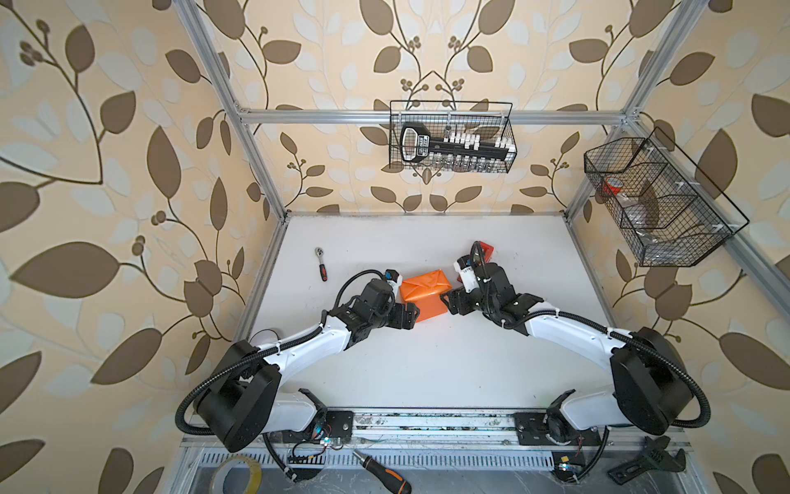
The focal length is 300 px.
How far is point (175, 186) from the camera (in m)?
0.72
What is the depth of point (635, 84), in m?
0.87
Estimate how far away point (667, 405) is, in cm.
42.7
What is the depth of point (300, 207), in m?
1.25
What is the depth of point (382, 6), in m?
0.74
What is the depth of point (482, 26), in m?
0.76
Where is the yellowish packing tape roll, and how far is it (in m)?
(216, 485), 0.652 m
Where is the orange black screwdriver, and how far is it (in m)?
(389, 478), 0.672 m
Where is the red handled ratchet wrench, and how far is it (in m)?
(319, 252), 1.088 m
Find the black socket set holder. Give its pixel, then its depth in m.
(416, 142), 0.852 m
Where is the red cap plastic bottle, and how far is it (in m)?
(637, 212), 0.803 m
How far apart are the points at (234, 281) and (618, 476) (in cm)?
113.9
